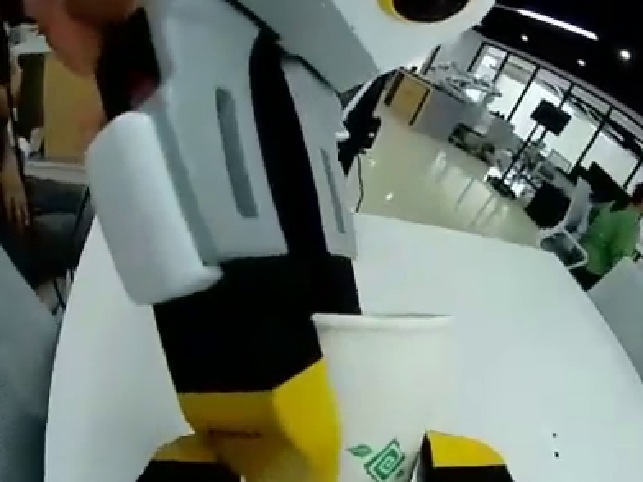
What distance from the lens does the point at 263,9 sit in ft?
0.224

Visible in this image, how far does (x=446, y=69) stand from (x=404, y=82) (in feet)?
2.293

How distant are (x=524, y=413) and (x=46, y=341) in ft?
1.931

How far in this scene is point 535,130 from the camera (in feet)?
12.351

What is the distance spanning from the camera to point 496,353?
45.9 centimetres

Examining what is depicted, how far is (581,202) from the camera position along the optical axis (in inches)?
69.68

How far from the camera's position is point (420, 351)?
0.264 feet

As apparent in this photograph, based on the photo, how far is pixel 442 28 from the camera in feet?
0.267

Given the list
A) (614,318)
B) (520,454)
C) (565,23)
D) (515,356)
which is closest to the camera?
(520,454)

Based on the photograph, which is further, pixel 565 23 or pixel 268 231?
pixel 565 23

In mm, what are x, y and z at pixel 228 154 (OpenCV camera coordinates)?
(-17, -16, 59)

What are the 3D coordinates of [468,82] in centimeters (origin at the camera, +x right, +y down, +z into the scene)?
(203.9, -225.6, 414.7)

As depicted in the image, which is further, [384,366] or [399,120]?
[399,120]

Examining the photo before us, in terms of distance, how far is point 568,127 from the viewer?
162.04 inches

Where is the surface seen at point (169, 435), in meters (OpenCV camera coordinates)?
(-0.128, 0.160, 0.233)

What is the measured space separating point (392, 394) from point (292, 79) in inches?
3.56

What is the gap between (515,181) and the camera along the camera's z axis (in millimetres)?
4126

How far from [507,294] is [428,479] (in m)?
0.643

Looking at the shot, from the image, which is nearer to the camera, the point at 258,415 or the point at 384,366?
the point at 258,415

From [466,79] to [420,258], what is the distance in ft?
15.252

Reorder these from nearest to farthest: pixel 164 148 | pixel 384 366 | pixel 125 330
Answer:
pixel 164 148, pixel 384 366, pixel 125 330

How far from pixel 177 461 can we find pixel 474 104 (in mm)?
5185

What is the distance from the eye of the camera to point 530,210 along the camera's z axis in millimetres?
3391
